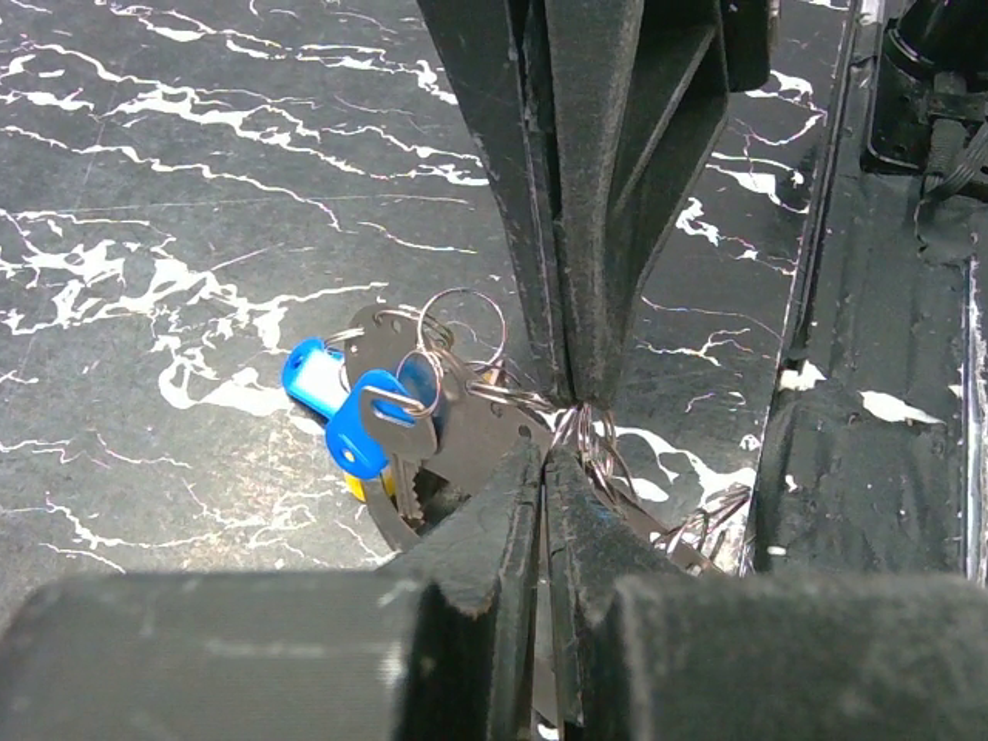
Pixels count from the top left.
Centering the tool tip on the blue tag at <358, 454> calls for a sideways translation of 5.5 centimetres left.
